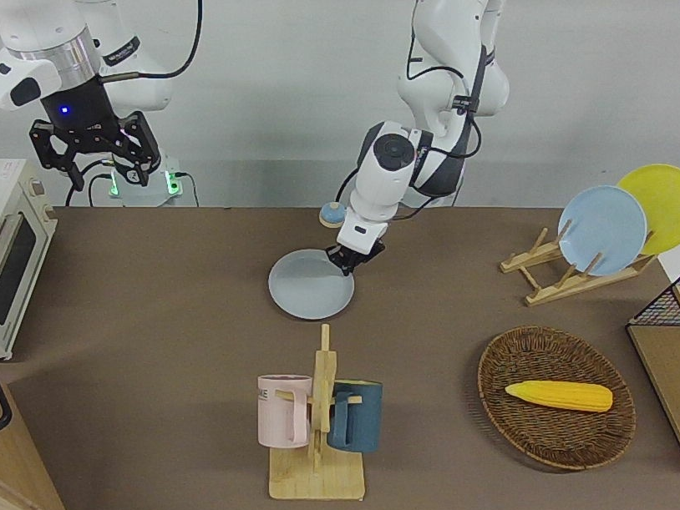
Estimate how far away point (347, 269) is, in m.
1.100
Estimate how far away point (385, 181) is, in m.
0.835
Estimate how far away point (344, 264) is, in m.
1.085
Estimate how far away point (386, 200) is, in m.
0.869
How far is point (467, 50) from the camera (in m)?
0.841
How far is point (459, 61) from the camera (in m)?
0.849
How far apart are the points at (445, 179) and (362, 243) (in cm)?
17.9
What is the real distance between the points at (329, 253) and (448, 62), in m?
0.399
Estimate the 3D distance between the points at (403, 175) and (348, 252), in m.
0.241
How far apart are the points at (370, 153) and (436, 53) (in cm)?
21.4
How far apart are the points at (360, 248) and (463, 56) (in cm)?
35.6
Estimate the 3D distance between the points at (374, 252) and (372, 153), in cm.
28.2
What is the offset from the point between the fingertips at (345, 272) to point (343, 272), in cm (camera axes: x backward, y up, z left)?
1.9, -0.1, 0.6
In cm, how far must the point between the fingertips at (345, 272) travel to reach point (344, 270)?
2.2
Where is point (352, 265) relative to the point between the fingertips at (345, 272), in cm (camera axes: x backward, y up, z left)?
3.4, 1.4, -1.1
